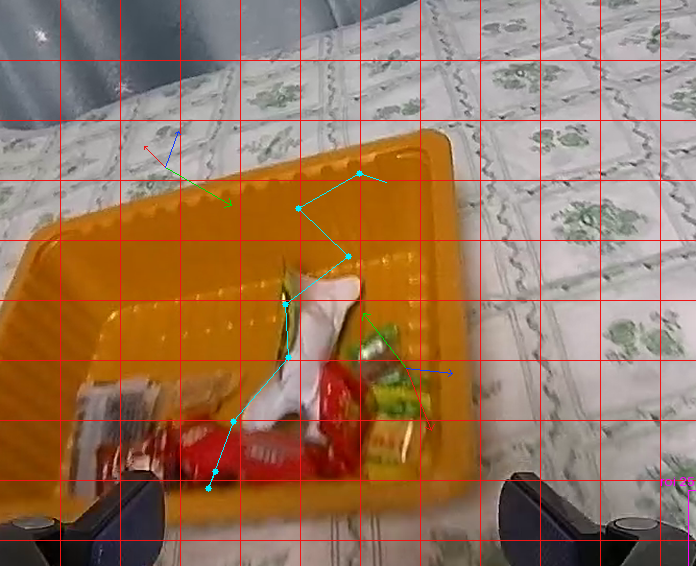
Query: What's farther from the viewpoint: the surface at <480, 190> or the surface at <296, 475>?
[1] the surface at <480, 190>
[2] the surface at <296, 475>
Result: [1] the surface at <480, 190>
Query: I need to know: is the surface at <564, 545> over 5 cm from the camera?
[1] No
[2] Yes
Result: [2] Yes
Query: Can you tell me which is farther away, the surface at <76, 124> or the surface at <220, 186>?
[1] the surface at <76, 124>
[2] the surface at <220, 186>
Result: [1] the surface at <76, 124>
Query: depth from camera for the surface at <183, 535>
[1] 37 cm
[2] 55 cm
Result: [1] 37 cm
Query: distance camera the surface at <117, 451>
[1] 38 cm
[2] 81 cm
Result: [1] 38 cm
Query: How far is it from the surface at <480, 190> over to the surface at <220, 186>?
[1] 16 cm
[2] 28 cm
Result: [1] 16 cm
